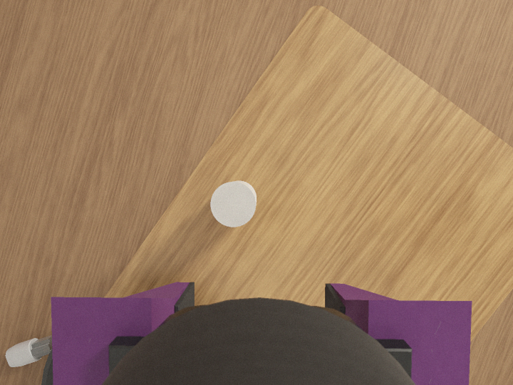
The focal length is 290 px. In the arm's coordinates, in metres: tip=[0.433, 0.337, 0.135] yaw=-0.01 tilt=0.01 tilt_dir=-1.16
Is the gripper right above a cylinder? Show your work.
Cylinder: at (234, 203)
Spot straight below the gripper: (259, 248)
Error right in the picture ≈ -0.015 m
Error up in the picture ≈ 0.040 m
Picture right, in the arm's axes = (cos(yaw), sin(yaw)) = (cos(-0.01), sin(-0.01)) = (1.000, -0.010)
Picture up, in the arm's axes = (-sin(yaw), cos(yaw)) = (0.010, 1.000)
Move = error right × picture right + error up × picture up = -0.015 × (1.000, -0.010) + 0.040 × (0.010, 1.000) = (-0.015, 0.040) m
New position = tip + move = (0.433, 0.337) + (-0.015, 0.040) = (0.418, 0.377) m
Length of the move = √((-0.015)² + 0.040²) = 0.043 m
Lined up (within 0.02 m)? 0.043 ≥ 0.02, so no
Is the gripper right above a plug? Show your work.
Plug: at (28, 351)
Spot straight below the gripper: (259, 248)
Error right in the picture ≈ -0.176 m
Error up in the picture ≈ -0.079 m
Picture right, in the arm's axes = (cos(yaw), sin(yaw)) = (cos(-0.01), sin(-0.01)) = (1.000, -0.010)
Picture up, in the arm's axes = (-sin(yaw), cos(yaw)) = (0.010, 1.000)
Move = error right × picture right + error up × picture up = -0.176 × (1.000, -0.010) + (-0.079) × (0.010, 1.000) = (-0.177, -0.077) m
New position = tip + move = (0.433, 0.337) + (-0.177, -0.077) = (0.256, 0.260) m
Length of the move = √((-0.177)² + (-0.077)²) = 0.193 m
Lined up (within 0.02 m)? 0.193 ≥ 0.02, so no
